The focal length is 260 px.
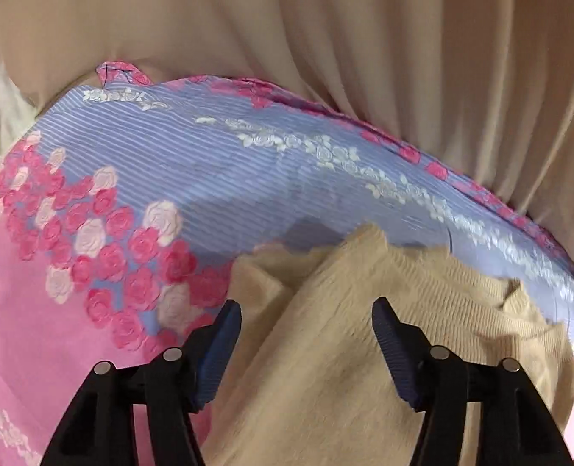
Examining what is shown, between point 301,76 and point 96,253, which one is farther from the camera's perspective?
point 301,76

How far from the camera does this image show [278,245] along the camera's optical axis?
0.746 feet

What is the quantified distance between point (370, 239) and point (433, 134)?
20.1 centimetres

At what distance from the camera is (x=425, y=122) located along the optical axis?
27.5 cm

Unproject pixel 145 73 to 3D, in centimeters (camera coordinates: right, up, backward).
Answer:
(-23.8, 26.2, -32.6)

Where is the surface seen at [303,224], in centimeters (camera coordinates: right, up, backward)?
(1.5, 0.8, -24.2)

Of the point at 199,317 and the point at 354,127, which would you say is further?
the point at 354,127

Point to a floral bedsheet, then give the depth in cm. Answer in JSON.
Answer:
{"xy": [171, 157], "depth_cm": 24.5}

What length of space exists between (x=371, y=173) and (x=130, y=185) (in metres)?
0.264

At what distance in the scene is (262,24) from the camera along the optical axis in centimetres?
22.9

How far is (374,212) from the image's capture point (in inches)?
10.42

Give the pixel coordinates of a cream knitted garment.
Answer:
(328, 360)

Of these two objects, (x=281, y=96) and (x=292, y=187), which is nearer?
(x=292, y=187)

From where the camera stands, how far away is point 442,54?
178 millimetres

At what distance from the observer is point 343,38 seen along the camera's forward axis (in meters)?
0.218

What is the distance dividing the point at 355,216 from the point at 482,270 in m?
0.192

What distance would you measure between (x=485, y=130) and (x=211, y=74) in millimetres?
385

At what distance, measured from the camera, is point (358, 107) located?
1.024 feet

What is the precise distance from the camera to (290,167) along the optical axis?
10.54 inches
